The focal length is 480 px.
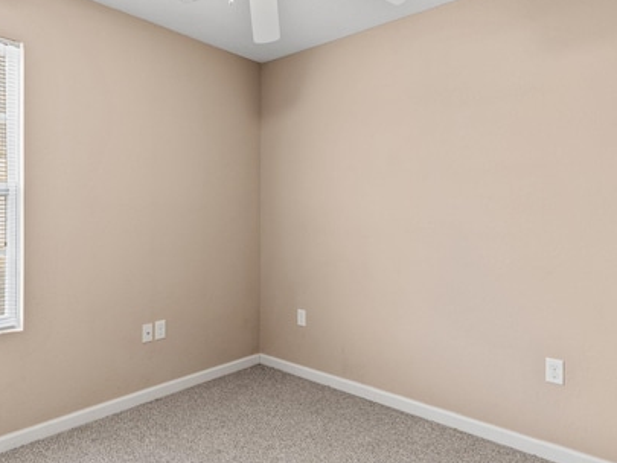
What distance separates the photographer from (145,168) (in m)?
2.89

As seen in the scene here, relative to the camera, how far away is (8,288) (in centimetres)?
233

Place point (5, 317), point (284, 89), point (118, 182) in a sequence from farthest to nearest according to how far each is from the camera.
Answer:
point (284, 89) → point (118, 182) → point (5, 317)

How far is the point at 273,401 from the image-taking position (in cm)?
302

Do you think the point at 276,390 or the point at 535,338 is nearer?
the point at 535,338

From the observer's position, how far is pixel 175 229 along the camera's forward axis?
10.1 feet

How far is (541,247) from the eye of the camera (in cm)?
243

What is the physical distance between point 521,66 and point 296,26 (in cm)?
132

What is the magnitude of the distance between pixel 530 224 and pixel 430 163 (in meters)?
0.64

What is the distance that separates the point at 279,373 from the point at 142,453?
1.31 m

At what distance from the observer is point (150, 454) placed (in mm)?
2333

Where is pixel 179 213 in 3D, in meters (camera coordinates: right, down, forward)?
(-0.86, -0.12, 3.11)

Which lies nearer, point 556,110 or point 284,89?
point 556,110

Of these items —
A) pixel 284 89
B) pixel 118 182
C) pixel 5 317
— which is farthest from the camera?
pixel 284 89

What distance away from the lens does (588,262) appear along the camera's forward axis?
2300 millimetres

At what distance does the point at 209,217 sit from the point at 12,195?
4.17 feet

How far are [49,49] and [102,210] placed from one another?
90 centimetres

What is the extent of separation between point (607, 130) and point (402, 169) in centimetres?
103

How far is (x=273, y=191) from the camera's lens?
360cm

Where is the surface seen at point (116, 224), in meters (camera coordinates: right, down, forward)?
(-1.13, -0.04, 2.75)

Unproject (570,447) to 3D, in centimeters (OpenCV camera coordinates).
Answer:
(122, 101, 238)

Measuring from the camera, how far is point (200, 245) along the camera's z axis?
326 cm

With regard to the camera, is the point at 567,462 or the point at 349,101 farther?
the point at 349,101
